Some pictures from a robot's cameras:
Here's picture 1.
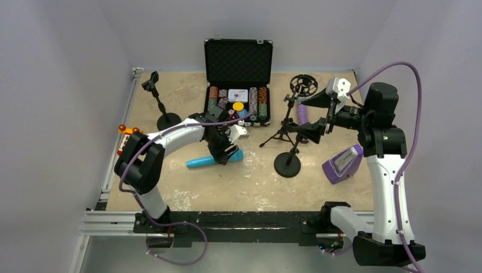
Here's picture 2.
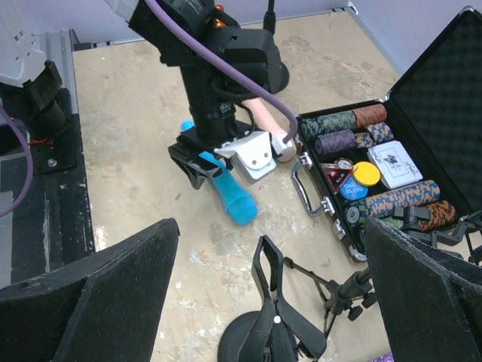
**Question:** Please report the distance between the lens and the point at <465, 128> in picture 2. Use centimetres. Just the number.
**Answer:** 52.1

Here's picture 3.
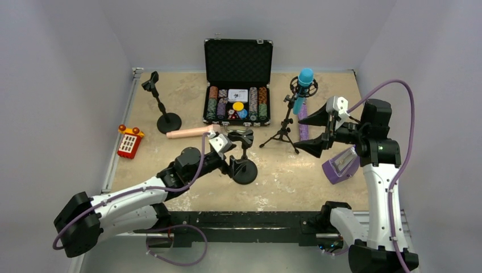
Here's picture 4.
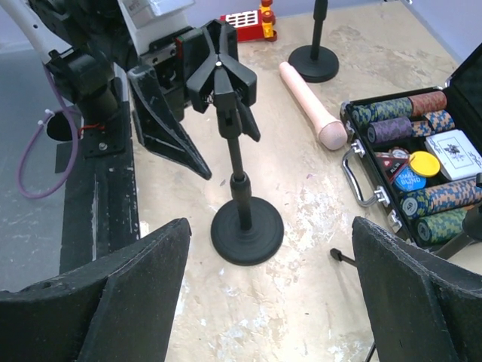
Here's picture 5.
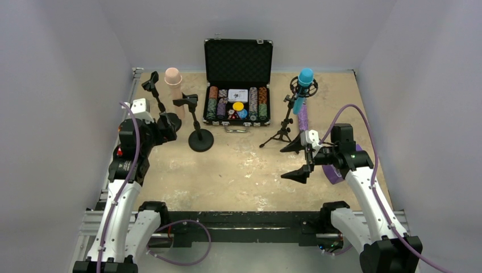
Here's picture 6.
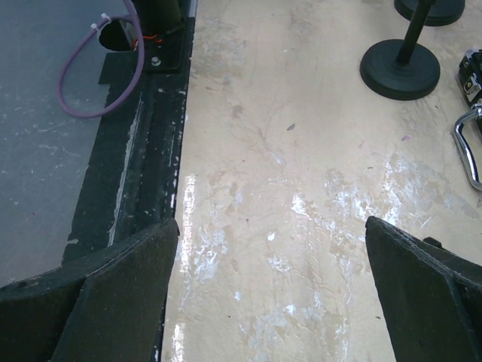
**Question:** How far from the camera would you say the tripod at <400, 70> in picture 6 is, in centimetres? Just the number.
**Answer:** 42.9

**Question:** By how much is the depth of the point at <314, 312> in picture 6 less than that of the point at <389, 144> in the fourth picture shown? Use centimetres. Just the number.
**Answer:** 23.4

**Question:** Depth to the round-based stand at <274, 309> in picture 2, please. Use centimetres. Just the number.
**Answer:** 18.8

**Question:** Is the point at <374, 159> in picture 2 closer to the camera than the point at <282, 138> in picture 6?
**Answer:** nope

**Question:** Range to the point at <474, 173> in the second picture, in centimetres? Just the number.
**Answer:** 50.8

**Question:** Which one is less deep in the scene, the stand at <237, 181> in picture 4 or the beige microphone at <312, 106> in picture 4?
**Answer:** stand

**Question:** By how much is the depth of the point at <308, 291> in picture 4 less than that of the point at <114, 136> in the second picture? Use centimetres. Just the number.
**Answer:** 19.8

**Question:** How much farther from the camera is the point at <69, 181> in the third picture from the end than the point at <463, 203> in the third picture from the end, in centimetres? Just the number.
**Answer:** 11.3

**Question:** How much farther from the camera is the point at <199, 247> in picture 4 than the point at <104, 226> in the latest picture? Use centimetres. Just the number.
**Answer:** 12.0

